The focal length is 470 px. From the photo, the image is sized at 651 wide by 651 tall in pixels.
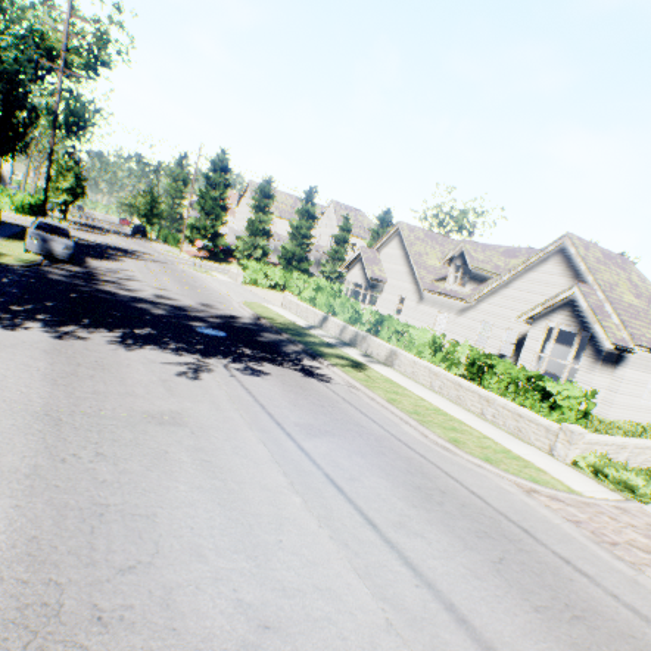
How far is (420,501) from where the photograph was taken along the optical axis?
23.3ft

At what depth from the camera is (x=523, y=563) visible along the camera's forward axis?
5.99m

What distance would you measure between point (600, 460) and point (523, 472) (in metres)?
2.65

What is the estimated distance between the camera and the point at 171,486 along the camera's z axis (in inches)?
228

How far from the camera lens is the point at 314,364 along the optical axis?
15454mm

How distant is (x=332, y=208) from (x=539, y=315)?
179ft

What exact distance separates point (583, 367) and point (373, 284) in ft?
63.7

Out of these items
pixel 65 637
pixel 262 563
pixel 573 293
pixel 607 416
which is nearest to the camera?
pixel 65 637

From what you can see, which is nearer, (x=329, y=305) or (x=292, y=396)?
(x=292, y=396)

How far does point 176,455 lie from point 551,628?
5193mm

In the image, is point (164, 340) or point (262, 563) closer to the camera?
point (262, 563)

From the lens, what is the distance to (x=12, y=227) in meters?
33.0

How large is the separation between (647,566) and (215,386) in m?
8.53

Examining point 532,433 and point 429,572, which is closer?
point 429,572

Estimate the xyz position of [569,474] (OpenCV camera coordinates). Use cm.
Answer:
(556, 342, 1022)

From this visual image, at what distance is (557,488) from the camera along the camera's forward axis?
29.9 ft

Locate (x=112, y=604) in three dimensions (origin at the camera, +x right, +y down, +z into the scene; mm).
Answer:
(-1762, 2321, 3735)

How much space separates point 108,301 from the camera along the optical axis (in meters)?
16.7

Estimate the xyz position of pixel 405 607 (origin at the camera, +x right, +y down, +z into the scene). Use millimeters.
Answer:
(834, 2923, 4555)

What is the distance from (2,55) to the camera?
865 inches

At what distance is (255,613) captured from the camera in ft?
13.1

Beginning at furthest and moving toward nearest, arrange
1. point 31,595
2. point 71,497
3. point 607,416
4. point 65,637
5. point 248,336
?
point 607,416, point 248,336, point 71,497, point 31,595, point 65,637

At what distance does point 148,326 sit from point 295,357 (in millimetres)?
4650
